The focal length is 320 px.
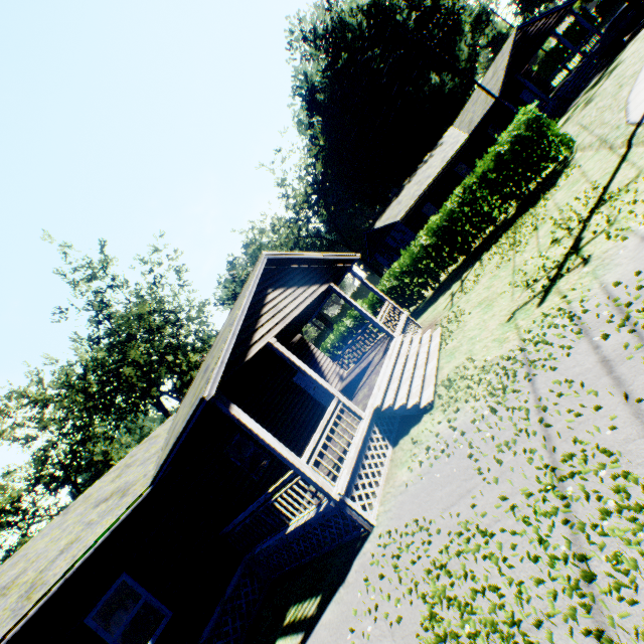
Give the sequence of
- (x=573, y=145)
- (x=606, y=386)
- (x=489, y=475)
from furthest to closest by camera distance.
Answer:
1. (x=573, y=145)
2. (x=489, y=475)
3. (x=606, y=386)

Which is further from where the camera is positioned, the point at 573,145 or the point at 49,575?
the point at 573,145

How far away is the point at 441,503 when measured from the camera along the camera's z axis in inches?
220

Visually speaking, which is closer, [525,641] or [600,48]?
[525,641]

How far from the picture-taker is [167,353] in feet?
143

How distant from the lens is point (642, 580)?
2.76 metres

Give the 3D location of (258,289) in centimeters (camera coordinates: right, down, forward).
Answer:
(-205, -105, 1032)

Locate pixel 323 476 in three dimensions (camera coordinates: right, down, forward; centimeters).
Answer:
(3, 340, 709)

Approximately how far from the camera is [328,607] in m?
6.28

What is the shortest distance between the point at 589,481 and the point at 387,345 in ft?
32.6

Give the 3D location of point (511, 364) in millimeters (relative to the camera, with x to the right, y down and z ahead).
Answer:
(3923, 885, 6660)

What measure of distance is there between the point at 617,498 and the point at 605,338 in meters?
2.66

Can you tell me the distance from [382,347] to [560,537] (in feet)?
35.3

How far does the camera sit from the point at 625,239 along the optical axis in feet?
20.7

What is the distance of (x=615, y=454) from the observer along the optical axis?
12.0 feet

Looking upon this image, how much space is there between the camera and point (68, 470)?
4716cm

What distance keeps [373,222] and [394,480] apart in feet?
94.4

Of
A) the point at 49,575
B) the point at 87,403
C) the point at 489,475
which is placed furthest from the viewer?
the point at 87,403

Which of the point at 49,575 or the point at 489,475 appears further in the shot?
the point at 49,575

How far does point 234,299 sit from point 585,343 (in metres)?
59.9

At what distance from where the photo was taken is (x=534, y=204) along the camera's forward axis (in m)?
13.3

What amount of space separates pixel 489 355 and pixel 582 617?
5442 mm

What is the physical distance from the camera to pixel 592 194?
30.0 feet
